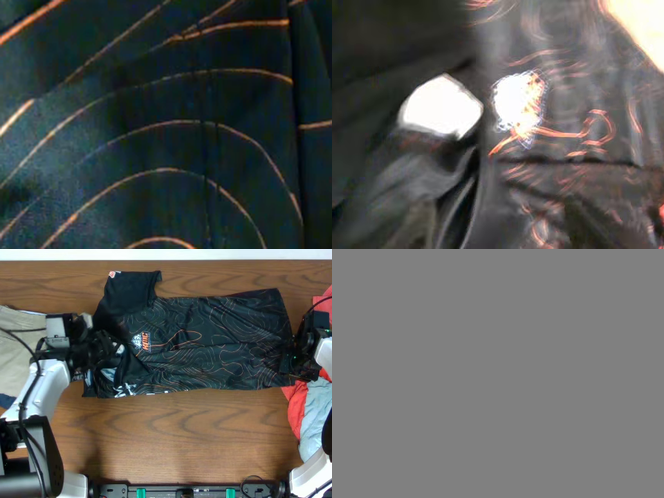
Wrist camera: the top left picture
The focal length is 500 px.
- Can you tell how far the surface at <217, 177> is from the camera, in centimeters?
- Somewhere near 8.9cm.
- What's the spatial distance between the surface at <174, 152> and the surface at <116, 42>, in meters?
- About 0.022m.
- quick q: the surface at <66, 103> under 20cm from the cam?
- yes
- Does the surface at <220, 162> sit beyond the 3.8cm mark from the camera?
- yes
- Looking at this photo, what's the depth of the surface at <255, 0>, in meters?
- 0.084m.
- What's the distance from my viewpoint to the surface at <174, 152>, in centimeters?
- Depth: 9.1cm.
